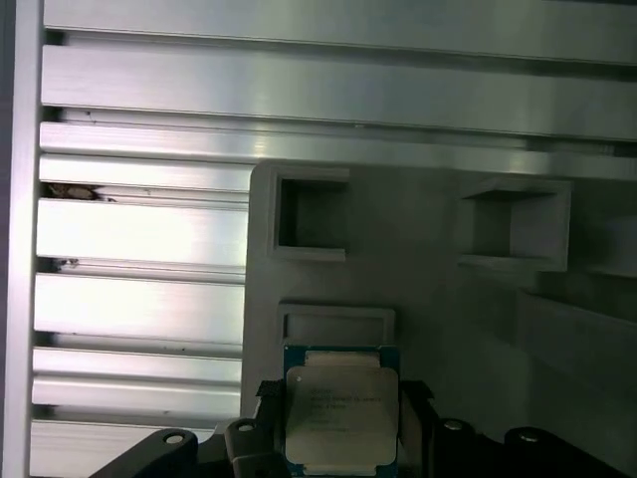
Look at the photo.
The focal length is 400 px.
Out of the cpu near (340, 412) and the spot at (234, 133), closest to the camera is the cpu near (340, 412).
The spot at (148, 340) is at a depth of 21 cm.
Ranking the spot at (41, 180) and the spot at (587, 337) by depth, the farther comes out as the spot at (41, 180).
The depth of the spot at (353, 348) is 15 cm.
